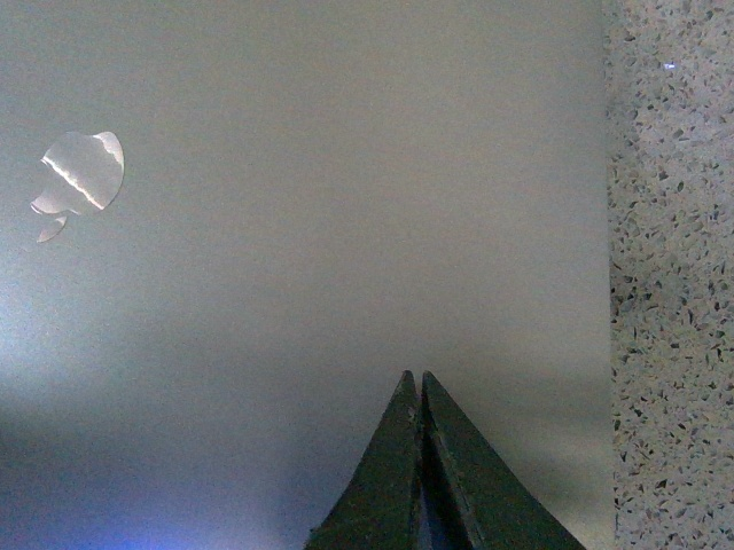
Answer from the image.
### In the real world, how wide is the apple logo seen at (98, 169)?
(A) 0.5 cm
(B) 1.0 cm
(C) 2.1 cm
C

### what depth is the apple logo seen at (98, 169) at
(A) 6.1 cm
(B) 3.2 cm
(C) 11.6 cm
C

